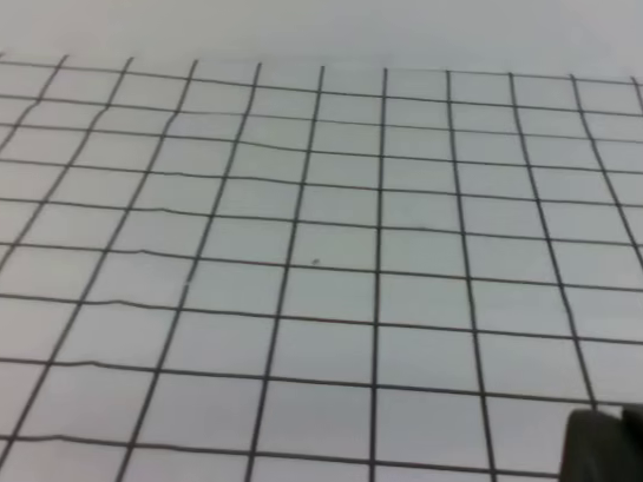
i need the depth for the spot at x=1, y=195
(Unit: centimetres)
40.4 centimetres
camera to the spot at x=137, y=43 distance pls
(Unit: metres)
0.540 metres
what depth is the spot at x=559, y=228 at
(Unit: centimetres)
40.3 centimetres
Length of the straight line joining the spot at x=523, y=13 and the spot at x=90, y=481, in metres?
0.429 metres
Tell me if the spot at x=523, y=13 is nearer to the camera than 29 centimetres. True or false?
false
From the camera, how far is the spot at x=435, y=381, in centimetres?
30.8 centimetres
